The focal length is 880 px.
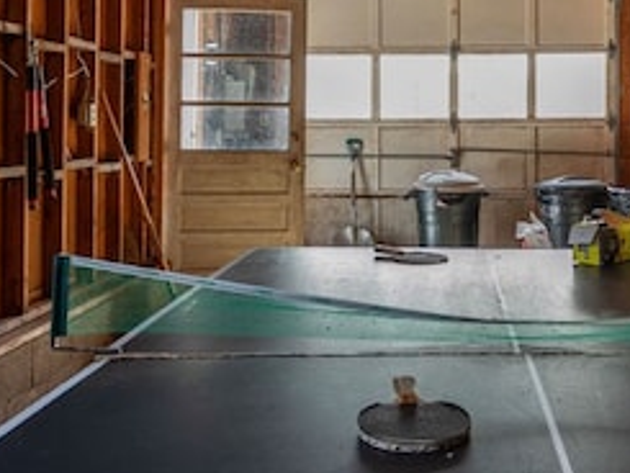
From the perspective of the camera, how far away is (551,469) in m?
1.16

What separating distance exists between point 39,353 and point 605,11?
5.97 m

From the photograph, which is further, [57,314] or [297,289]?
[297,289]

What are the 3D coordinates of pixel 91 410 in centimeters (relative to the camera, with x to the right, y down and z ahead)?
(-36, 29, 154)

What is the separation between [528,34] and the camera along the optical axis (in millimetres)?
8024

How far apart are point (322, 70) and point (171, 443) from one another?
7.26 metres

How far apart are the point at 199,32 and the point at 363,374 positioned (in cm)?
465

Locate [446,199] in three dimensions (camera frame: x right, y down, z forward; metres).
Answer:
(1.11, -0.31, 7.24)

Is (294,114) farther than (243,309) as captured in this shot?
Yes

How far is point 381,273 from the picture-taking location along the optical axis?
9.75 ft

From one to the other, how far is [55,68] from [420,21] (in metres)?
4.45

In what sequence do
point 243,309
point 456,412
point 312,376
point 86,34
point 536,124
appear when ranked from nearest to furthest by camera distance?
point 456,412 < point 312,376 < point 243,309 < point 86,34 < point 536,124

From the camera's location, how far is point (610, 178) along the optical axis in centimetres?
788

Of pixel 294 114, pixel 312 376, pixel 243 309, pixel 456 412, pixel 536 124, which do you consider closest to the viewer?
pixel 456 412

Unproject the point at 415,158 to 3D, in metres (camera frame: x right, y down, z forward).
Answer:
(0.96, -0.74, 8.21)

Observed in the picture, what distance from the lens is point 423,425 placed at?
4.28 ft

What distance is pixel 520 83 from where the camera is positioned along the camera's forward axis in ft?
26.5

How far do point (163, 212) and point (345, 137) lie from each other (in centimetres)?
284

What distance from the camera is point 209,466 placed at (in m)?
1.26

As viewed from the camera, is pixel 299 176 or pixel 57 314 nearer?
pixel 57 314

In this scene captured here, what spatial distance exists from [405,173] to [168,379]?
262 inches

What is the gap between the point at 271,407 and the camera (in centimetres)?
152

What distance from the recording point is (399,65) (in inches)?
325
